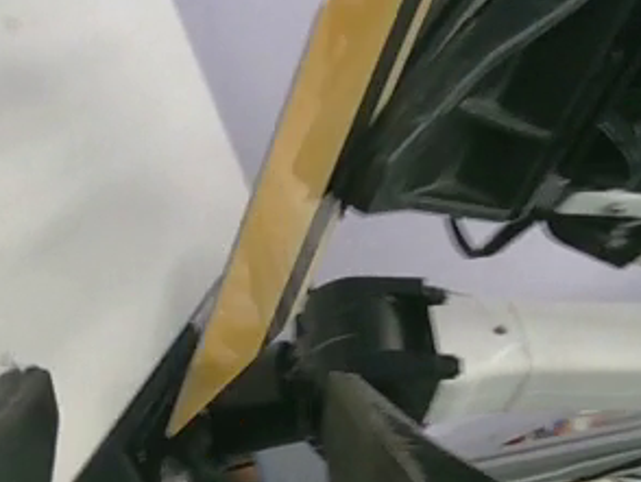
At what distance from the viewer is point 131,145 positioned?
0.55m

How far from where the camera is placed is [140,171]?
1.789ft

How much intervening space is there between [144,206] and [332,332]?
15.4cm

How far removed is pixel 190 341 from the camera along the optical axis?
0.55 m

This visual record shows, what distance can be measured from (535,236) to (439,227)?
3.24 inches

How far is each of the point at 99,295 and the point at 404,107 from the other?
317 mm

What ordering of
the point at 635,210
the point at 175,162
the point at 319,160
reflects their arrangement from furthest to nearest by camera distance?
1. the point at 175,162
2. the point at 635,210
3. the point at 319,160

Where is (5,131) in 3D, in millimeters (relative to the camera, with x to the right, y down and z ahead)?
(-156, -54, 405)

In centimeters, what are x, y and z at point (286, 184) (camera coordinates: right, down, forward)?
(-0.7, -1.1, 15.8)

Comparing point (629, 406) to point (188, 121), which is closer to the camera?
point (629, 406)

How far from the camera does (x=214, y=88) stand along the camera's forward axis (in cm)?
75.6

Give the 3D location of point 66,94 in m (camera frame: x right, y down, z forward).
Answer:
(-0.147, -0.084, 0.477)

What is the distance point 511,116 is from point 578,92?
16mm

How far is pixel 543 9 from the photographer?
187 mm

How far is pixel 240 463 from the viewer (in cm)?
53.3

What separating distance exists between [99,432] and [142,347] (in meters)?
0.08

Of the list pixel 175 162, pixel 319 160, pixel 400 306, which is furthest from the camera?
pixel 175 162

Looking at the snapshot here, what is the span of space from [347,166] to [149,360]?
34.7 centimetres

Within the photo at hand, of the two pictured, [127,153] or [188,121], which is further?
[188,121]

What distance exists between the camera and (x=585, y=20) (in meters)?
0.21

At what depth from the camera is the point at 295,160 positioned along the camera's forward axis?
0.513ft

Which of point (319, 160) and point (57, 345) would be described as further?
point (57, 345)

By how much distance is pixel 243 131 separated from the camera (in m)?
0.77
